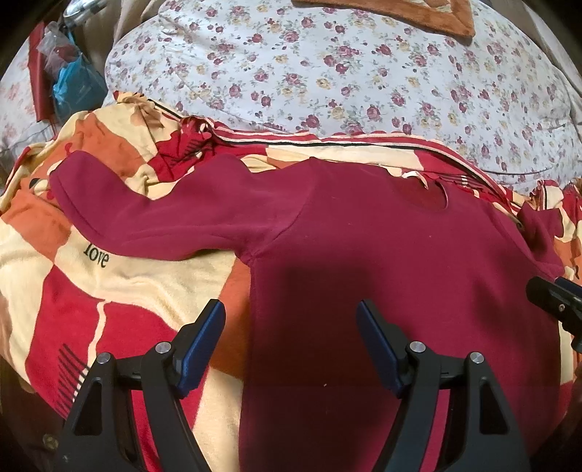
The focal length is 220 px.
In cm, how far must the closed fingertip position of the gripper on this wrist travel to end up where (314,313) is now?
3.0

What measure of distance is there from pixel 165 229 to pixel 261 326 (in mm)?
126

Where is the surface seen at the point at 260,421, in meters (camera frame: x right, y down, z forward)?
(-0.019, 0.110, 0.105)

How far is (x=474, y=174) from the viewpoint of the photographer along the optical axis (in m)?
0.305

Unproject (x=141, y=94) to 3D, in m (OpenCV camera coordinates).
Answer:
(-0.353, -0.354, 0.350)

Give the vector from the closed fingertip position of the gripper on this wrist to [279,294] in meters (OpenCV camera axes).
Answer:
(-0.008, 0.002, 0.029)

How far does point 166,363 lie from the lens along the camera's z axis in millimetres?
65

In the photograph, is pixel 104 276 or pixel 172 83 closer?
pixel 104 276

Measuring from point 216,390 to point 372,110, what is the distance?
43.7 centimetres

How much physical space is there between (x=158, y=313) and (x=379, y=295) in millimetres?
174

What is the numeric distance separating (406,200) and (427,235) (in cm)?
6.0

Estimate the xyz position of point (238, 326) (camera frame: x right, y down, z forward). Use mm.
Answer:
(-38, 59, 151)

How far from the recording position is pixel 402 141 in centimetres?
33.4

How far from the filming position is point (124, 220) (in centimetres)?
21.8

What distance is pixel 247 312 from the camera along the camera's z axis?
0.158 m

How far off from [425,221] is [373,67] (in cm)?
30.0

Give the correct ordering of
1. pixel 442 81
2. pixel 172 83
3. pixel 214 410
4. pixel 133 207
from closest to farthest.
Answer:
pixel 214 410 < pixel 133 207 < pixel 442 81 < pixel 172 83

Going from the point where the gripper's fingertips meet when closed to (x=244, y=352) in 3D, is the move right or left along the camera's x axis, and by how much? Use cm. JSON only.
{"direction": "left", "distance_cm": 3.2}

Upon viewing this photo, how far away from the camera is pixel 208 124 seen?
35.1cm

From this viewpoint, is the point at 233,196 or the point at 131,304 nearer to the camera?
the point at 131,304

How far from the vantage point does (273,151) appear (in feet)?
1.129

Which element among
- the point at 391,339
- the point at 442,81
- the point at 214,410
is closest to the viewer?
the point at 391,339

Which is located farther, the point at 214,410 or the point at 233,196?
the point at 233,196

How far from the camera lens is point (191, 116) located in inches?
13.43

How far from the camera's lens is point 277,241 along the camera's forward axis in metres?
0.177

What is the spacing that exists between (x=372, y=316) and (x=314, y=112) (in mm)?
366

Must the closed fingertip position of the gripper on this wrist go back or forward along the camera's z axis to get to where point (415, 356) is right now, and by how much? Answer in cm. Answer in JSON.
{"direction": "back", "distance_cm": 6.7}
